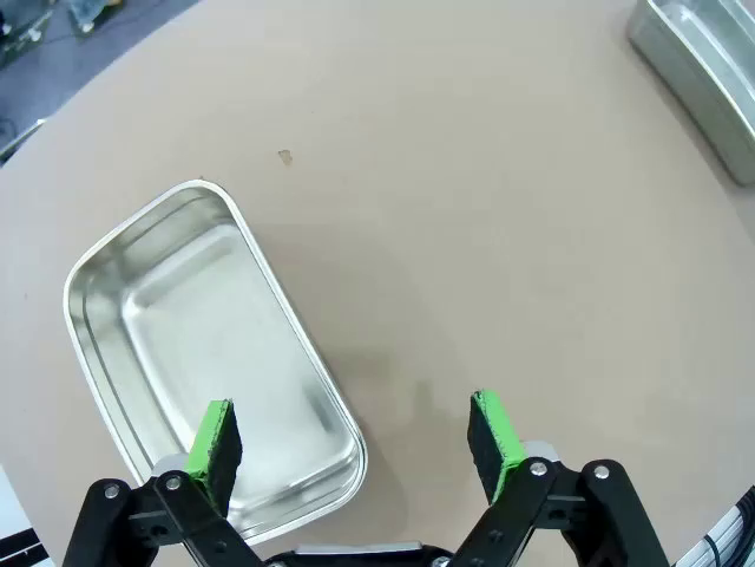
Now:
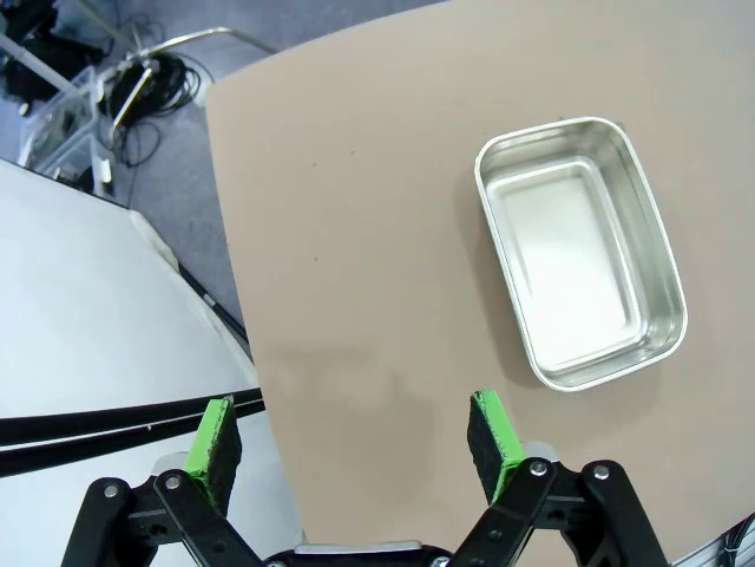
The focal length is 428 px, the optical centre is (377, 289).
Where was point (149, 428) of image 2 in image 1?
[26, 553]
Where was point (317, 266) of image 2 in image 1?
[28, 419]
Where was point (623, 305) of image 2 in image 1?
[317, 411]
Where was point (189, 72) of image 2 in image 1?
hidden
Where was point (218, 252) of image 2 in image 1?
hidden
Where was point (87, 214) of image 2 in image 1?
out of view
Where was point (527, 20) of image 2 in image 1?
[175, 58]
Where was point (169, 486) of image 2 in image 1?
on the gripper
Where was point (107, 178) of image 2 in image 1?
out of view
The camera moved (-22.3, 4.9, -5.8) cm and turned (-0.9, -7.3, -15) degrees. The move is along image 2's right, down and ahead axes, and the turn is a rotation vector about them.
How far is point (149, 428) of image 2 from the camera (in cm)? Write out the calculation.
In image 1: (26, 553)
Lens distortion: too large to triangulate
Depth by eye ≈ 49.0 cm
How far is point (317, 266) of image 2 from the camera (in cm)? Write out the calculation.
In image 1: (28, 419)
Lens distortion: too large to triangulate
Depth by eye ≈ 35.4 cm
